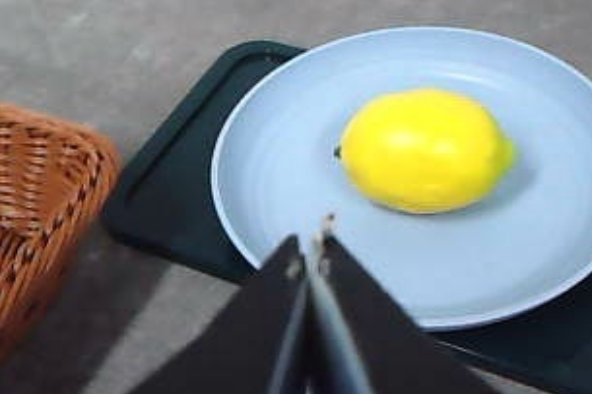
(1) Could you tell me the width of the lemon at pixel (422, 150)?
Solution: The lemon at pixel (422, 150): about 0.066 m.
